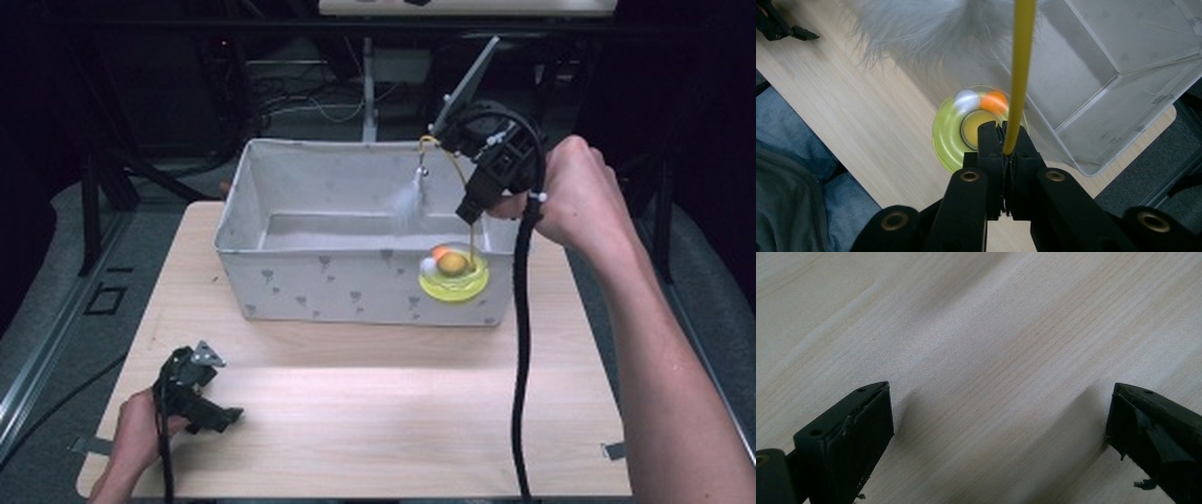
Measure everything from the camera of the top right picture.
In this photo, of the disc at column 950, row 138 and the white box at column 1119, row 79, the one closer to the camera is the disc.
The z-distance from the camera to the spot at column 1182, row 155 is 1.19 m.
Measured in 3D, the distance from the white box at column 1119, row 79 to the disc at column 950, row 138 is 0.45 m.
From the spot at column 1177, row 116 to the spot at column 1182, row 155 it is 0.21 m.
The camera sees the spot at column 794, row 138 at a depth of 0.43 m.
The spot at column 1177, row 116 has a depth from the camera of 1.19 m.
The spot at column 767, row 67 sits 0.41 m from the camera.
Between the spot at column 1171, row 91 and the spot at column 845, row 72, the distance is 0.52 m.
